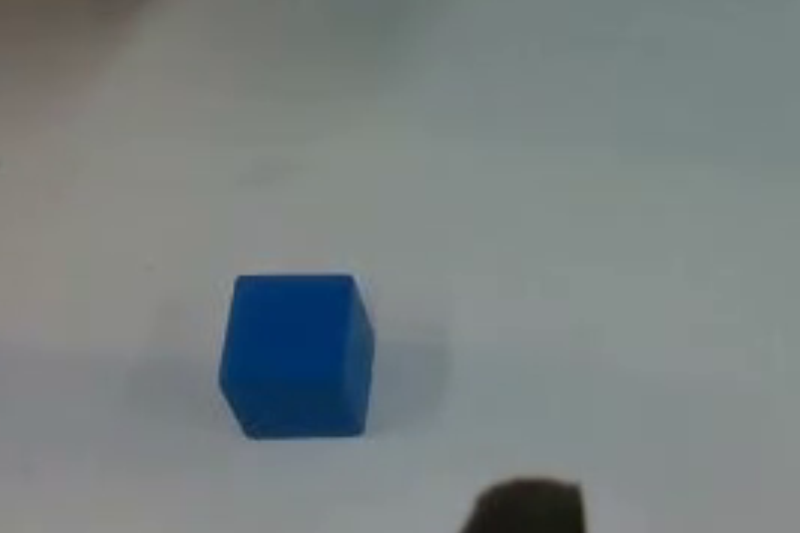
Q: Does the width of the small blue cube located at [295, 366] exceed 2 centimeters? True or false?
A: true
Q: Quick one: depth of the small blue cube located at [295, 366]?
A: It's 42.8 centimeters away.
